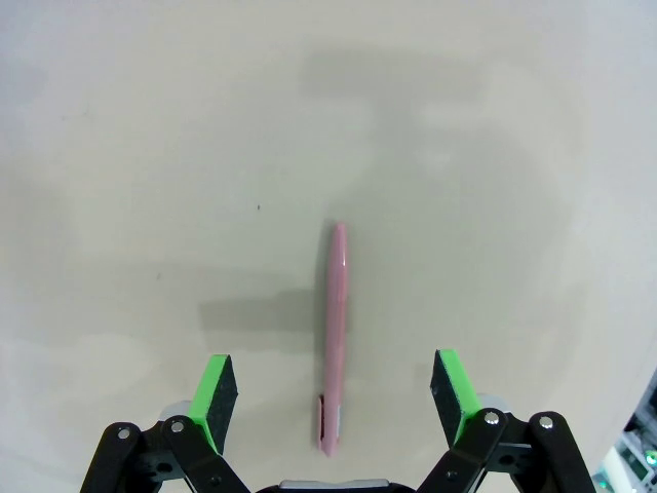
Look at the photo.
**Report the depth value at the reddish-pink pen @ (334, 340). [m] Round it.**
0.18 m

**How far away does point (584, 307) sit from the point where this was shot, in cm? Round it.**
19 cm

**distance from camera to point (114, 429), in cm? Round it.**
10 cm

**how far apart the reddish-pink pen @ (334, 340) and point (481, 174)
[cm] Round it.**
11 cm

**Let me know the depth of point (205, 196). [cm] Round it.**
16 cm

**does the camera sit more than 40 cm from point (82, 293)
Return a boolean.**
false

